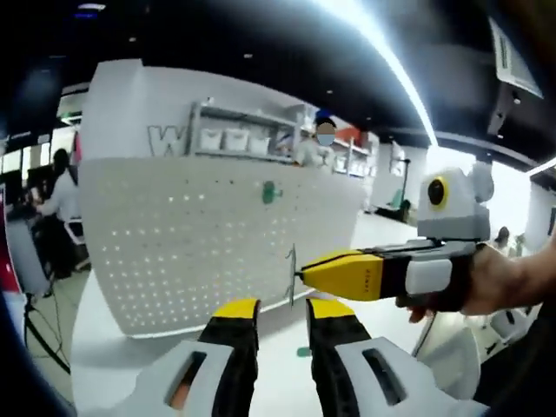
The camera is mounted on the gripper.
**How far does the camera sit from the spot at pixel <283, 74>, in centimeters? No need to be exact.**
235 centimeters

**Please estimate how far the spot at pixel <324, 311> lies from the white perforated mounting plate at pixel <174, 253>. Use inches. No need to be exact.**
11 inches

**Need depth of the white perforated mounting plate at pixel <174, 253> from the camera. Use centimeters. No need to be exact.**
27 centimeters

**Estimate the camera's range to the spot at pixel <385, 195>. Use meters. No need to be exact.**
4.50 meters

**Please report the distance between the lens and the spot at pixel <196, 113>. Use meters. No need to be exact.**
1.71 meters

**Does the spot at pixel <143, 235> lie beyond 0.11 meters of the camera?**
yes

